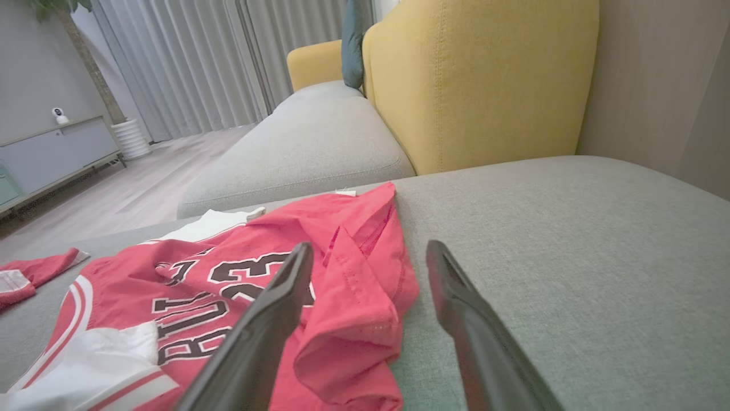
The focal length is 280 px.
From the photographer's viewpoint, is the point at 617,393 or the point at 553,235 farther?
the point at 553,235

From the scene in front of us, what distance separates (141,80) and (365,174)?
4.05 metres

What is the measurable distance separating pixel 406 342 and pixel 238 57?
3911 mm

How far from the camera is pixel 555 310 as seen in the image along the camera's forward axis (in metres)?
0.19

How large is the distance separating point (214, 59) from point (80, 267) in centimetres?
370.9

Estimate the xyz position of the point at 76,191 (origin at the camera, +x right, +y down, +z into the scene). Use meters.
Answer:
(-2.369, -0.305, 2.213)

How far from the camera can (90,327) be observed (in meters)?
0.22

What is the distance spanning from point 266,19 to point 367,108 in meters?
2.84

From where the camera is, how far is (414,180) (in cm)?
42.5

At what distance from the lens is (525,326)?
18.4cm

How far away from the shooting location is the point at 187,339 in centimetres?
21.2

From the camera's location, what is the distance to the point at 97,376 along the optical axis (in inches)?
6.27

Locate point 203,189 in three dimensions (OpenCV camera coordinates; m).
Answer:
(-0.366, -0.089, 0.632)

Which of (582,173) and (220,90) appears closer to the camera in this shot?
(582,173)

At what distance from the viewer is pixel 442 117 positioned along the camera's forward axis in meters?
0.51

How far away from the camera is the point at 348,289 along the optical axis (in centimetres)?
17.2

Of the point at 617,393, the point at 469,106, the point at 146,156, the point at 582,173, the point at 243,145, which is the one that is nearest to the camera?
the point at 617,393

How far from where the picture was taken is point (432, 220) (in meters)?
0.30

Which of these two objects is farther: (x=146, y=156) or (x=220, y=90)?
(x=220, y=90)

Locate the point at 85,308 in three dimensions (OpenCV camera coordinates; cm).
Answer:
(-24.2, 6.9, 23.3)

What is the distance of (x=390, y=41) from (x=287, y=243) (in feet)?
2.38

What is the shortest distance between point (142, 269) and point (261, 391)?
0.25 metres

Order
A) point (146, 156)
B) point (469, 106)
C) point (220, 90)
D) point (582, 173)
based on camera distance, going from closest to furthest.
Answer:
point (582, 173)
point (469, 106)
point (146, 156)
point (220, 90)
